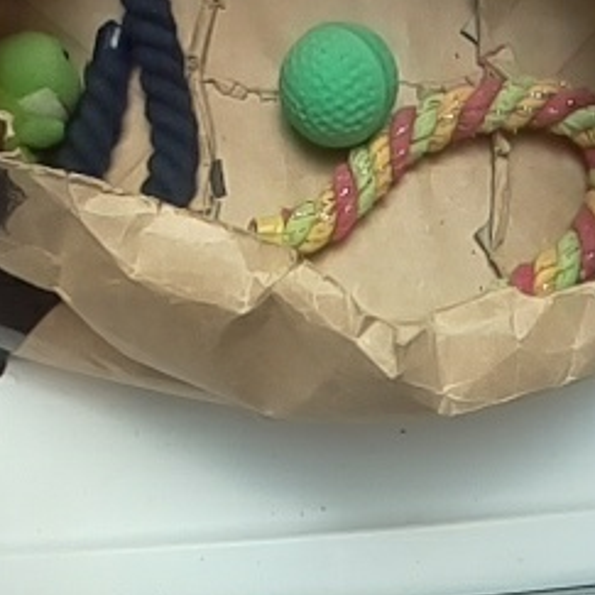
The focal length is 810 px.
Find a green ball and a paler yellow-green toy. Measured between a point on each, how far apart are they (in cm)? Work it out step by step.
Green ball: at (341, 86), depth ≈ 27.4 cm
Paler yellow-green toy: at (13, 86), depth ≈ 26.5 cm
Offset across the image ≈ 11.0 cm
Depth offset = 27.4 − 26.5 = 0.9 cm
Distance = √(offset across the image² + depth offset²) = √(11.0² + 0.9²) = 11.0 cm
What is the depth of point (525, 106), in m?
0.276
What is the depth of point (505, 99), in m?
0.277
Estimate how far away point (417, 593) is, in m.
0.285
